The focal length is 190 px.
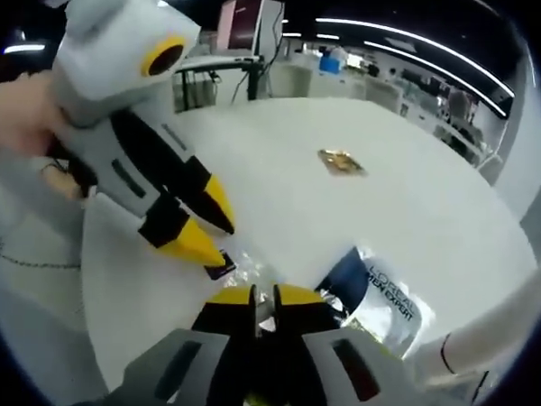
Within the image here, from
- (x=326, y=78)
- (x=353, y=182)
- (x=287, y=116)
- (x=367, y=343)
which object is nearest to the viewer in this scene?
(x=367, y=343)

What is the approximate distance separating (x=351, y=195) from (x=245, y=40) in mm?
510

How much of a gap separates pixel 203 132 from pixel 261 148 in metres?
0.125

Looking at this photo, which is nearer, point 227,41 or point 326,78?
point 227,41

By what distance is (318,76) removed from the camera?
2.251 m

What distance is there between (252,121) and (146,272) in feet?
1.120

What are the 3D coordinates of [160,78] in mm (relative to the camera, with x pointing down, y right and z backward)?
(-72, -63, -79)

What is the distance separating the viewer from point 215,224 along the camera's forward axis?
6.10 inches

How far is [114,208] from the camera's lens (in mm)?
171

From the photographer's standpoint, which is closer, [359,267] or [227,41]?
[359,267]

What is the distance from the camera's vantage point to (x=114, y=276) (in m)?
0.117

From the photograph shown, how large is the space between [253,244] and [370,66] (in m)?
4.835

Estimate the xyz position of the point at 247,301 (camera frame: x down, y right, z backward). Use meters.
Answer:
(0.048, -0.011, -0.084)

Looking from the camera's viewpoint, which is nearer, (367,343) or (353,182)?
(367,343)

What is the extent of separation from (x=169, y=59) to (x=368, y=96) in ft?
7.042

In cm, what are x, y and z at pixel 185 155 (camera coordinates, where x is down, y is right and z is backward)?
(-3.4, -6.2, -12.6)

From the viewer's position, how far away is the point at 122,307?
0.330 ft

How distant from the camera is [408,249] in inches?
6.58

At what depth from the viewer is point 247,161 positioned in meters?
0.256

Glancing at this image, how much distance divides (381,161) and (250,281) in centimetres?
31.1

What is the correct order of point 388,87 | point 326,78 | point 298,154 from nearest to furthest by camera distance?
point 298,154 < point 388,87 < point 326,78

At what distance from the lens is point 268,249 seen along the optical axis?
16.0 cm

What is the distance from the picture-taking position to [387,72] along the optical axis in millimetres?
2945
